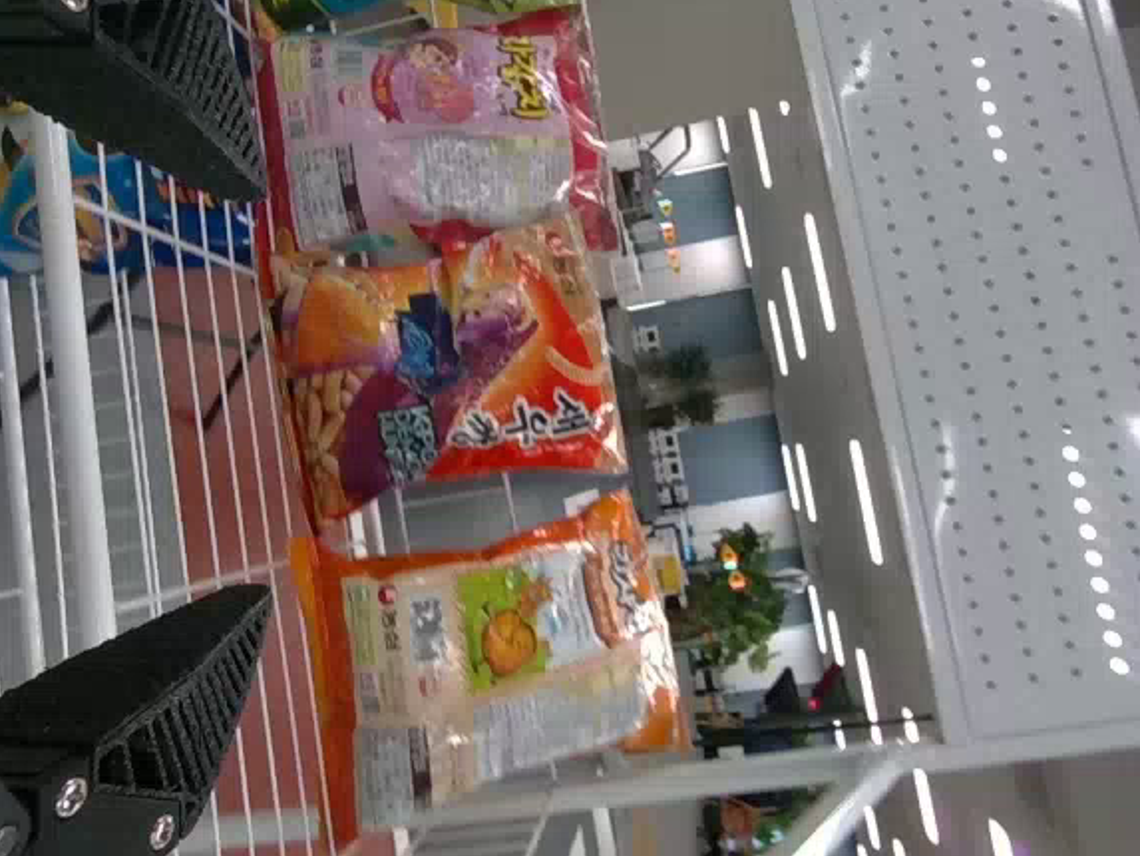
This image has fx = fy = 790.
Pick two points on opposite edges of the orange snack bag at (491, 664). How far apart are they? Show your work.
Real size ≈ 21.5 cm
Endpoints: (316, 691), (668, 638)
Apparent size = √((668 - 316)² + (691 - 638)²) = 356 px
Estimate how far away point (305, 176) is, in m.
0.461
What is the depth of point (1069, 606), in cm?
47.4
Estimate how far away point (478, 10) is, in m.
0.528
